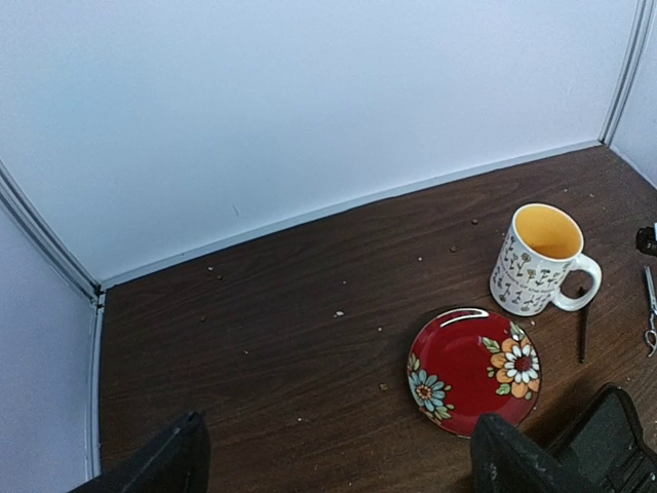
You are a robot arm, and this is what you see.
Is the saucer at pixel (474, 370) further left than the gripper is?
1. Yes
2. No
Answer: 2.
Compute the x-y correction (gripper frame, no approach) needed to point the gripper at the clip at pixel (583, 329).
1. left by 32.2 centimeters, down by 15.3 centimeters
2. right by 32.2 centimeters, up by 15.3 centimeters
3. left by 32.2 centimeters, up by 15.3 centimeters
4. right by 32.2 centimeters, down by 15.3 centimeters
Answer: 4.
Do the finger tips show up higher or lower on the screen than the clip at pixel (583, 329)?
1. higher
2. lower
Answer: 2.
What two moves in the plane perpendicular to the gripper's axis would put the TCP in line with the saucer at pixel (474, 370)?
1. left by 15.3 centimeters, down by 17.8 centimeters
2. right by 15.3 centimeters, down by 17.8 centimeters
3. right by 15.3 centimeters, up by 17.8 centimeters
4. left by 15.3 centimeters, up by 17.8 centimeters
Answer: 2.
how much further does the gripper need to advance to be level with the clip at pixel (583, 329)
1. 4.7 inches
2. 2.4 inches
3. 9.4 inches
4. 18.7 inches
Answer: 3.
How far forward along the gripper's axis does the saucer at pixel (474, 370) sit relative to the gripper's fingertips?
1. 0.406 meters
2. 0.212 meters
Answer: 2.
